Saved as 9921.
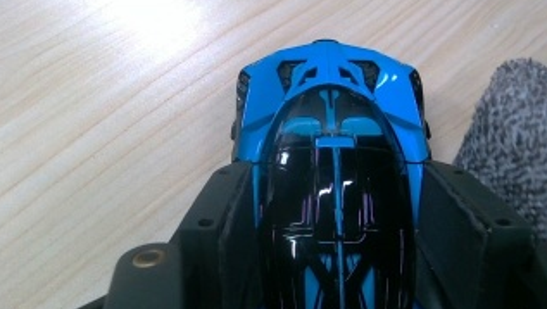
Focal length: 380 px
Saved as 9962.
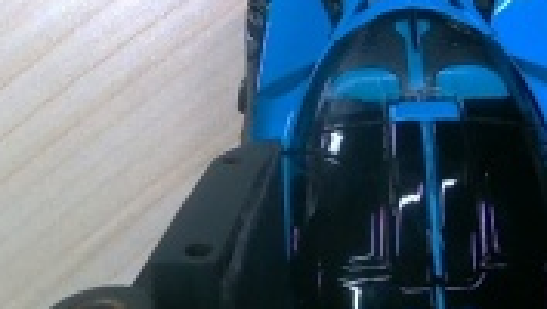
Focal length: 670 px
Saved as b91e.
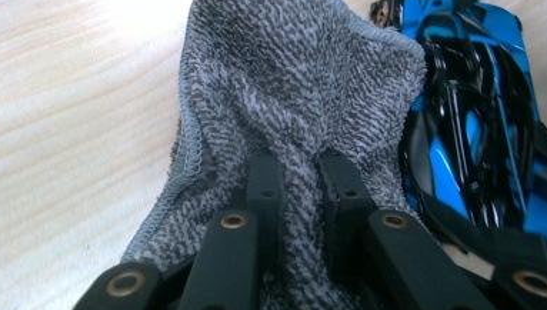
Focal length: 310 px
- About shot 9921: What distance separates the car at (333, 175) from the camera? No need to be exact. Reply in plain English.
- The car at (333, 175) sits 88 millimeters from the camera.
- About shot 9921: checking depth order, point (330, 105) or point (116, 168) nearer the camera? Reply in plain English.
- In the comparison between point (330, 105) and point (116, 168), the closer to the camera is point (330, 105).
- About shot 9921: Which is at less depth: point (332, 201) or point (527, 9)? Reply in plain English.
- Measured from the camera, the closer of point (332, 201) and point (527, 9) is point (332, 201).
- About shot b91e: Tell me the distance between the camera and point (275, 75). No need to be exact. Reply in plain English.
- The picture puts point (275, 75) at a depth of 88 millimeters.
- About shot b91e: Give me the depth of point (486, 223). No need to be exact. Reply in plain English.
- Seen from the camera, point (486, 223) lies at a depth of 101 millimeters.
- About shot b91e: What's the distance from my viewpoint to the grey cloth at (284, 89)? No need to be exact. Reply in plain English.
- The grey cloth at (284, 89) is at a depth of 87 millimeters.
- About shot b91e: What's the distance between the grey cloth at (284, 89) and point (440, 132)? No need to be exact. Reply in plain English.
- The straight-line distance between the grey cloth at (284, 89) and point (440, 132) is 64 millimeters.
